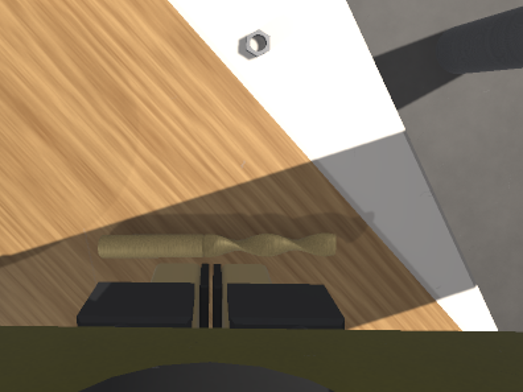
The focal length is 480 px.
What's the left-right separation from the fingertips to the nut at column 266, row 38?
Right: 22 millimetres
What's the left-right separation from the fingertips to the spot at column 448, row 240?
Right: 104 millimetres
Determine how far the end effector tips are from the drill bit at column 210, row 246.
63 millimetres
How far away from the viewer does the nut at column 266, row 38 sit?
195 millimetres
Ignoring left-right and up-down, how far ahead of the fingers along the gripper's pointing direction is the spot at column 448, row 240?
69 millimetres
